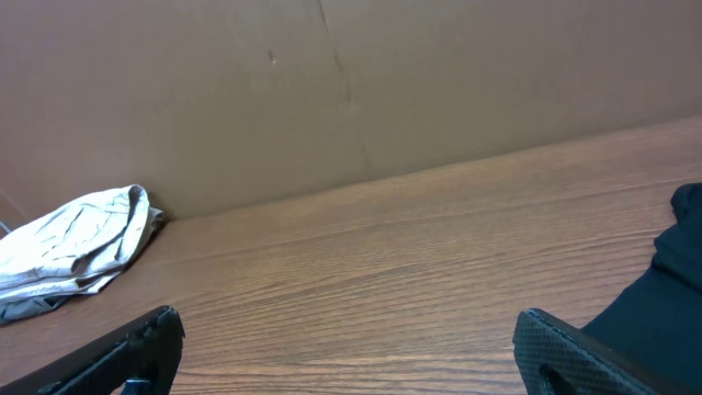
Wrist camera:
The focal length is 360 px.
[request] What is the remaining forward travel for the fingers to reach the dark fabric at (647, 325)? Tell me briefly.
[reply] Roughly 128 millimetres ahead of the tips.
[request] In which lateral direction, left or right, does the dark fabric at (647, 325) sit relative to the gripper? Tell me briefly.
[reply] Confirmed: right.
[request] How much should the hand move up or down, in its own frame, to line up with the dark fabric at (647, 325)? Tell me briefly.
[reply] The gripper should go 124 millimetres down.
